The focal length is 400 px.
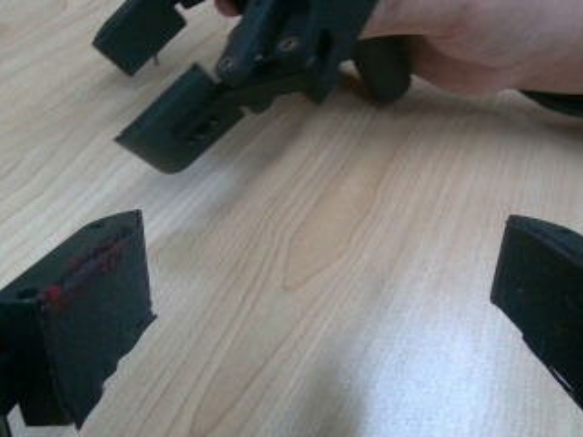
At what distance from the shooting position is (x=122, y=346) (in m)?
0.081

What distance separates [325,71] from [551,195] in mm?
154

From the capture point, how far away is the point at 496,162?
0.705 feet

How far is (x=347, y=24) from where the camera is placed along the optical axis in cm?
12.4

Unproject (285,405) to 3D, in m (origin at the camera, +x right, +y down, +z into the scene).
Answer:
(-0.002, 0.061, 0.128)

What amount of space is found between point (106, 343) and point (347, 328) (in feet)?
0.304

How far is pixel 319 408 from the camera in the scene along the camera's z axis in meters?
0.129

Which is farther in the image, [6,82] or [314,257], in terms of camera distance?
[6,82]

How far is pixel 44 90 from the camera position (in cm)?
20.0

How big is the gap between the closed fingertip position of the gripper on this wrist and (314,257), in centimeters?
5.0

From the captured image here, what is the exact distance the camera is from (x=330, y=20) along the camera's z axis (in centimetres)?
12.0

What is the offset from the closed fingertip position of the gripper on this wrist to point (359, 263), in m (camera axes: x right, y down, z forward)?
(0.021, 0.011, 0.051)

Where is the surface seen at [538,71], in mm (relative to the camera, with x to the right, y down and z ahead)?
(118, -70, 190)

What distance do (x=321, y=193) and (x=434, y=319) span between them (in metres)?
0.072

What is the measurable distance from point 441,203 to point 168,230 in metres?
0.127

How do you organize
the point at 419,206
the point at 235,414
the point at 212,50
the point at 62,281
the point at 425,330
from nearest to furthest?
the point at 62,281, the point at 235,414, the point at 425,330, the point at 419,206, the point at 212,50

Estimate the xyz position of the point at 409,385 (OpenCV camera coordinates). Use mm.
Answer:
(41, 58, 137)

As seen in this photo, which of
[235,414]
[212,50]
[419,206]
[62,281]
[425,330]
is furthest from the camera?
[212,50]

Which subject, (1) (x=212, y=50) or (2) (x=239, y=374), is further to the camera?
(1) (x=212, y=50)

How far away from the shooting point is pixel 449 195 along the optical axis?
0.195 metres

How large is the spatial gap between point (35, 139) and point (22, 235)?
0.054m

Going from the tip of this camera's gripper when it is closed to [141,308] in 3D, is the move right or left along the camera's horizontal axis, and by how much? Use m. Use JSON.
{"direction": "left", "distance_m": 0.041}

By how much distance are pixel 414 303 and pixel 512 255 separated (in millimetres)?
72

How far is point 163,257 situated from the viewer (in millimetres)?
153

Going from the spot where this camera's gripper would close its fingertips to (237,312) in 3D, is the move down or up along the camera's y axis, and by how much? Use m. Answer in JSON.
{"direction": "down", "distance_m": 0.027}

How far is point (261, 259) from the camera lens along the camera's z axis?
0.159m
